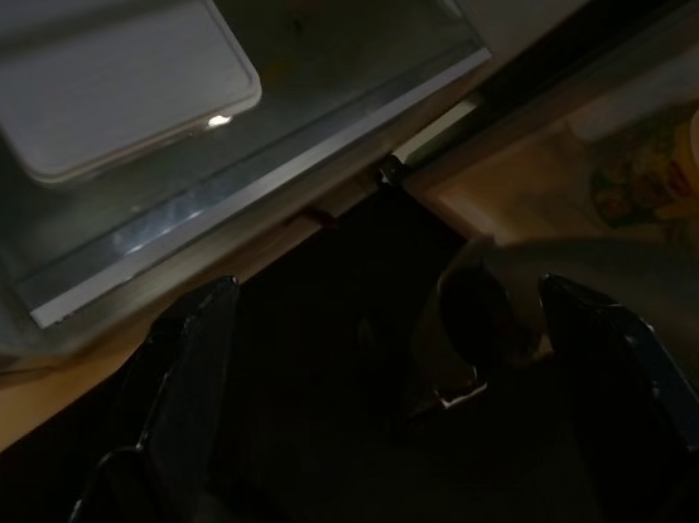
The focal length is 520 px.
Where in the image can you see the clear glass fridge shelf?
(279,174)

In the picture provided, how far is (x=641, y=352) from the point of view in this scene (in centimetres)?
7.6

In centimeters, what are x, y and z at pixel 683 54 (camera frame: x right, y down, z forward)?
(25.1, -15.6, 37.1)

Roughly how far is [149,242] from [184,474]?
1.096 ft

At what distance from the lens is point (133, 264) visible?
14.85 inches

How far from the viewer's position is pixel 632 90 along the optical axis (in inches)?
16.24

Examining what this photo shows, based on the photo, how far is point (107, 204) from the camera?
0.368m

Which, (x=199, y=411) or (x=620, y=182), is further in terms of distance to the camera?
(x=620, y=182)

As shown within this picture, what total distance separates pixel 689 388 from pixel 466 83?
51.5 cm

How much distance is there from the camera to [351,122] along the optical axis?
0.470 metres

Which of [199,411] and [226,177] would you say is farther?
[226,177]

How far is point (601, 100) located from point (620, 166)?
0.062 m

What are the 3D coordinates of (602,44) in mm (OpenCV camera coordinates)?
(212, -182, 417)

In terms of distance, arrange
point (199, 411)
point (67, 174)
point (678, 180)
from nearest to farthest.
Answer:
1. point (199, 411)
2. point (67, 174)
3. point (678, 180)

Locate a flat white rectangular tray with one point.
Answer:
(90, 61)

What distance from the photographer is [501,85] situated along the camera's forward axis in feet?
1.727

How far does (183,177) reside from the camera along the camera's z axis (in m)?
0.395

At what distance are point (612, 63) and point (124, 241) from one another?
0.413m

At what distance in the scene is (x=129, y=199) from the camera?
1.234 ft
